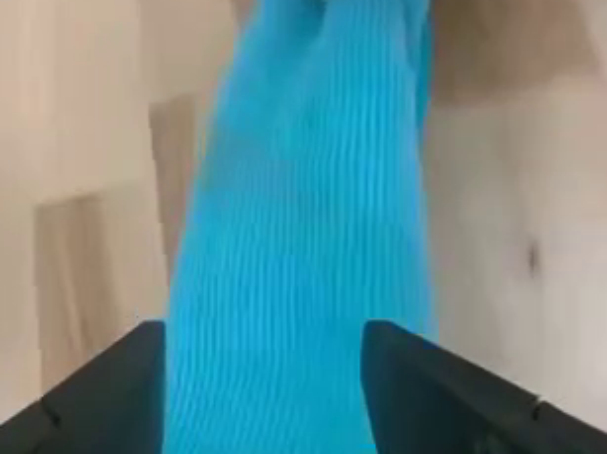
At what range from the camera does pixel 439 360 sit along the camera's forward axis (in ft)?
0.303

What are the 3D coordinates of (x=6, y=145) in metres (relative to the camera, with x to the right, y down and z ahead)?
(-0.107, -0.030, 0.220)

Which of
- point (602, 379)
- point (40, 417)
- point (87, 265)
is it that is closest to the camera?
point (40, 417)

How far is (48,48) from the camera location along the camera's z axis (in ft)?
0.756

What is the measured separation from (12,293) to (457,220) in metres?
0.140

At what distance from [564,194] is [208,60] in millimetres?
116

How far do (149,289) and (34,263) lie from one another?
0.043 metres

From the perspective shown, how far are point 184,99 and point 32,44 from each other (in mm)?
70

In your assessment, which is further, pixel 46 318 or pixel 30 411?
pixel 46 318

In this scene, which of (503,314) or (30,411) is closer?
(30,411)

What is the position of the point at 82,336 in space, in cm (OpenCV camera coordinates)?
(-6.9, 3.4, 19.1)

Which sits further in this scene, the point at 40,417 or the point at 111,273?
the point at 111,273

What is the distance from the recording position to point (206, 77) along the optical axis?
0.215 metres

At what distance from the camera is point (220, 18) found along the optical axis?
0.223 metres

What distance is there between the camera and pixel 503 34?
205 millimetres

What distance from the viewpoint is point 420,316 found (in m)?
0.159

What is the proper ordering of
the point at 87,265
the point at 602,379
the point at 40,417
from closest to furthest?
the point at 40,417, the point at 602,379, the point at 87,265

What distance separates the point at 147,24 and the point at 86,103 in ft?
0.118

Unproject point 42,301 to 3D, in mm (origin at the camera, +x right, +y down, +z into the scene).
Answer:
(-84, 24, 198)

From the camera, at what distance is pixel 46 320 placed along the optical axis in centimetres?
19.5

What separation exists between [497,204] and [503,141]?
0.019 meters

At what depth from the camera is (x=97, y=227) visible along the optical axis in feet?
0.667

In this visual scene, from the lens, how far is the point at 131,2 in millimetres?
231
